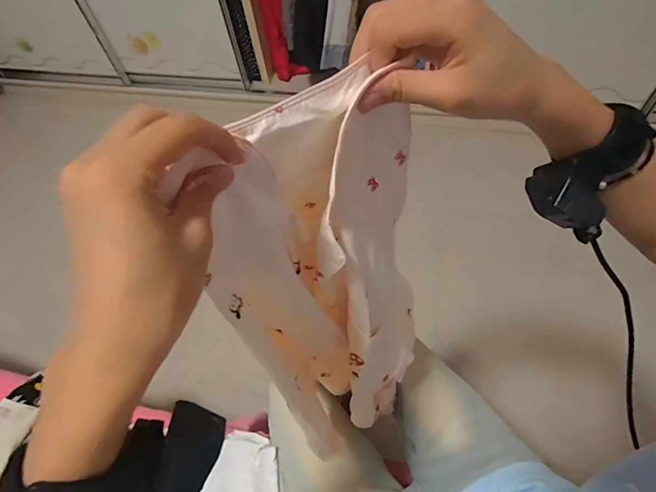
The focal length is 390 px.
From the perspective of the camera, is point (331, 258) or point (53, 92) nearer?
point (331, 258)

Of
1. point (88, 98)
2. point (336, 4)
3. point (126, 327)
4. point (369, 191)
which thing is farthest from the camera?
point (88, 98)

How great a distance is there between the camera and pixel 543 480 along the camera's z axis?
488 mm

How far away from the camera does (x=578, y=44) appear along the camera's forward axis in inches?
66.11

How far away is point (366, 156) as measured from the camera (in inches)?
10.92

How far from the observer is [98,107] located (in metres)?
1.96

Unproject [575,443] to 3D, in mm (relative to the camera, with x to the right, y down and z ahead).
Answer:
(690, 553, 1079)

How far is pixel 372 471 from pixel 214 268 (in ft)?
1.35

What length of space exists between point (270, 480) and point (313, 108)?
542 millimetres

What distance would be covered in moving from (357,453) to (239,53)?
5.763ft

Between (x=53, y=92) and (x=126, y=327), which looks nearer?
(x=126, y=327)

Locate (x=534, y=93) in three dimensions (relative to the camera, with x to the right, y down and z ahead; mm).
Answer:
(125, -93, 234)

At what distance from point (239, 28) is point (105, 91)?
0.81 meters

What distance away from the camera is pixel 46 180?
173.1cm

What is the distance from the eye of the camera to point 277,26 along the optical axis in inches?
67.41

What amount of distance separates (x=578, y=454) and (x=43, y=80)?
2854 millimetres

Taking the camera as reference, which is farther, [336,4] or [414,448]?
[336,4]

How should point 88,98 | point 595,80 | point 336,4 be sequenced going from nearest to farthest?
point 336,4 → point 595,80 → point 88,98

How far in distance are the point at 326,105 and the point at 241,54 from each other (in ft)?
5.82

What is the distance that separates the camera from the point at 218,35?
1.69m

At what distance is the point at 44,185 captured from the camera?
1729 mm

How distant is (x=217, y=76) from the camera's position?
1.87 m

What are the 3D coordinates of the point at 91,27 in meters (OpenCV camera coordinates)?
(-1.111, -1.027, 1.813)
